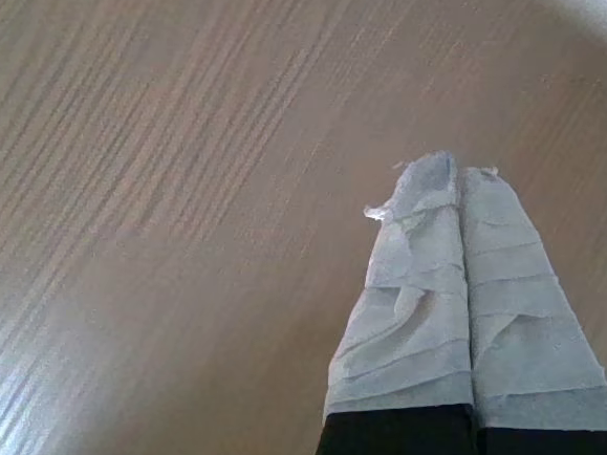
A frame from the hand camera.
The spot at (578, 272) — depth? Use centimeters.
roughly 46.3 centimeters
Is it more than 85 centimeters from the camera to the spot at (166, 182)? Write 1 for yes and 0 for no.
0
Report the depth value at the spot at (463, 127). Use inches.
roughly 15.1 inches
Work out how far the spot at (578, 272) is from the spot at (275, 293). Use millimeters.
roughly 217 millimeters
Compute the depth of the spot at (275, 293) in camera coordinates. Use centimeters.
roughly 41.0 centimeters
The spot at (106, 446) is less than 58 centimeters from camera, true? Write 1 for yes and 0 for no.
1
